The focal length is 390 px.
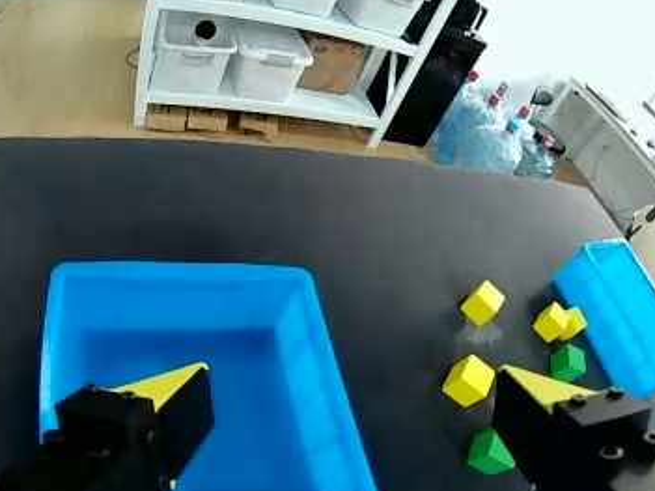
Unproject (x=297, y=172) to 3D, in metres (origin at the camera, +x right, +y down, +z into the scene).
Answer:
(-0.034, -0.082, 0.437)

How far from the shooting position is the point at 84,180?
32.3cm

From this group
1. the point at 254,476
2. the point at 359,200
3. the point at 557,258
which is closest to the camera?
the point at 254,476

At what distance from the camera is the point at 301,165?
44.8 centimetres

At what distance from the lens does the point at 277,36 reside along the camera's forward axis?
146.8cm

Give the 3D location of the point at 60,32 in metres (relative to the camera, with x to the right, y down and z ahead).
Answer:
(-1.605, -1.218, 1.666)

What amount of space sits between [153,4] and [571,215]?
139.3 cm

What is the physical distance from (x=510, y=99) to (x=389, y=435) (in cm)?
272.8

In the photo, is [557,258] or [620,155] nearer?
[557,258]

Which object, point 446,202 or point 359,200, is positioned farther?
point 446,202

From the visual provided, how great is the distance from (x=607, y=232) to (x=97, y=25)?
105.15 inches

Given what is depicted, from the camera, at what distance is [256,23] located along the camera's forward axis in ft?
4.883

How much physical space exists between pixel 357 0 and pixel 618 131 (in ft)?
6.166

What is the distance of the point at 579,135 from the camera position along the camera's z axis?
2.654 m

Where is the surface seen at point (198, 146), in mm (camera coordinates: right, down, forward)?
(-143, -107, 407)

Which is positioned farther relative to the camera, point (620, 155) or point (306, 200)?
point (620, 155)

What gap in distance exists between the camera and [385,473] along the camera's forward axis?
258 millimetres

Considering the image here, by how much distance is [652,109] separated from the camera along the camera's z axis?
2373 mm

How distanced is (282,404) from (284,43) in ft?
4.958

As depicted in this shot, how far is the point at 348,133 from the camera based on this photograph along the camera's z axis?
1.877 meters

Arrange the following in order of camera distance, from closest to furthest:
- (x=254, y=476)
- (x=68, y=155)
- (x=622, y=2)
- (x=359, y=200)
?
(x=254, y=476)
(x=68, y=155)
(x=359, y=200)
(x=622, y=2)

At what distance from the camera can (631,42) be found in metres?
2.094

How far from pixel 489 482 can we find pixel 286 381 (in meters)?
0.197
